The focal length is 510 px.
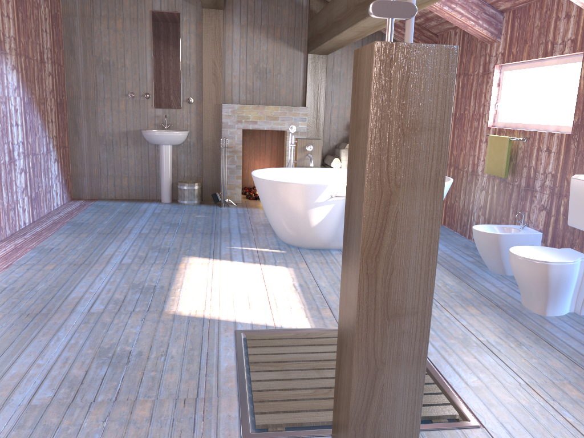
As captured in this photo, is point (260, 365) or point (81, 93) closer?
point (260, 365)

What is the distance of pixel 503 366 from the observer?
2.64 m

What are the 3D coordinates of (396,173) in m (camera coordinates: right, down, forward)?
(0.32, -0.14, 1.56)

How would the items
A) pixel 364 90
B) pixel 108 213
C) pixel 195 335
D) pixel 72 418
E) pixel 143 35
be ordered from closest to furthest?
pixel 364 90, pixel 72 418, pixel 195 335, pixel 108 213, pixel 143 35

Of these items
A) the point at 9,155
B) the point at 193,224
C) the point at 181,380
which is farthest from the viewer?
the point at 193,224

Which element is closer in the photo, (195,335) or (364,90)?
(364,90)

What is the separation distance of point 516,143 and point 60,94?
5.22 m

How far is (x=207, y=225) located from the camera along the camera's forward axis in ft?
18.0

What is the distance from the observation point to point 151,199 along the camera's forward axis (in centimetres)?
683

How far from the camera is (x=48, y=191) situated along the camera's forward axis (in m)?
5.85

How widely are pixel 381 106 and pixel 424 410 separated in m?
1.40

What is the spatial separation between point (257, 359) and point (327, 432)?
659mm

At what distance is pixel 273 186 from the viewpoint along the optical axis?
4.45 meters

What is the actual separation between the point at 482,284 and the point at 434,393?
5.81 ft

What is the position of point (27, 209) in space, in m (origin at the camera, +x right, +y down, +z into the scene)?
(-2.74, -0.10, 5.25)

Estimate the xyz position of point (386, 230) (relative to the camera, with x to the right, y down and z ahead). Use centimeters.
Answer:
(30, 4, 159)

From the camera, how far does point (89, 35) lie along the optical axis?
6335 mm

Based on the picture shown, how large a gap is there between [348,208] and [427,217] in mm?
286

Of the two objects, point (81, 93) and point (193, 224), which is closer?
point (193, 224)

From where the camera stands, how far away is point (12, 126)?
4.86m

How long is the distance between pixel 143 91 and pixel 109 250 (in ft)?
9.46

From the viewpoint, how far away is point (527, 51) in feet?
14.1

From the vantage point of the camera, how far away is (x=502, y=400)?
233 centimetres
